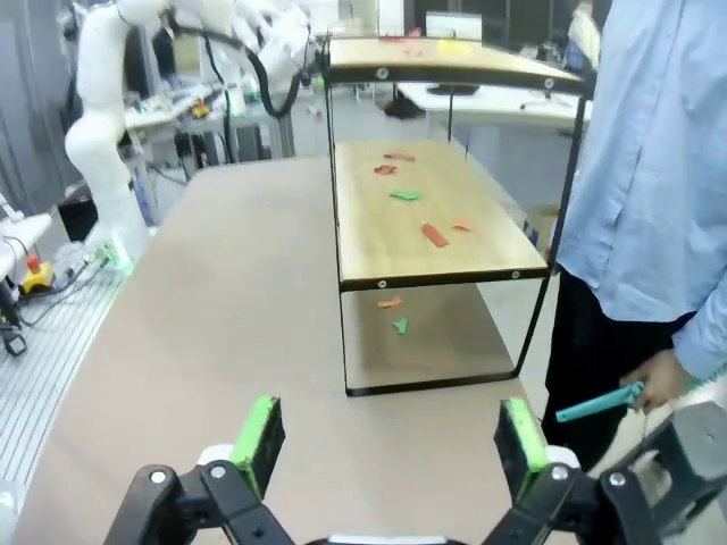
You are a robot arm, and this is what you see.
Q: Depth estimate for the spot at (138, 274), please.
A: 67.7 cm
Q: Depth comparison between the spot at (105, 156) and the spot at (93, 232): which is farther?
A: the spot at (93, 232)
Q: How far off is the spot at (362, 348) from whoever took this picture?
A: 52.0 cm
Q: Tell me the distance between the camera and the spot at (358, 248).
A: 40.6 cm
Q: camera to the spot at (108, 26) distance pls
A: 64.2 cm
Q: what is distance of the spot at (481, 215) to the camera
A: 46.0 cm
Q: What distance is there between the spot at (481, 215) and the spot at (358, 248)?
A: 15.8 cm
